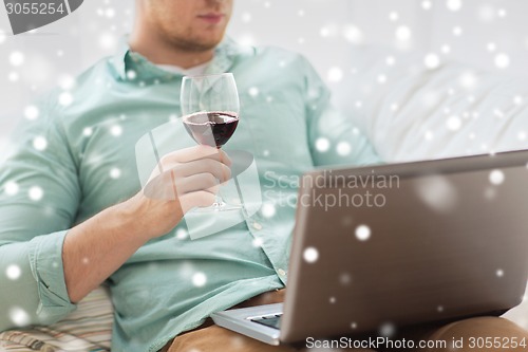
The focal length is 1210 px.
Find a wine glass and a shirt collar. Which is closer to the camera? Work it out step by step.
Wine glass: pixel (210, 114), depth ~ 161.6 cm
Shirt collar: pixel (153, 72), depth ~ 193.1 cm
Compare the depths: 161.6 < 193.1
Answer: wine glass
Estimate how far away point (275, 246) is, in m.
1.770
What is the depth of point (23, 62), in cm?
221.8
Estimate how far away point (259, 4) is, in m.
2.485
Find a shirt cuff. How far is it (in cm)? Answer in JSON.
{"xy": [50, 277], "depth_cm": 166.2}
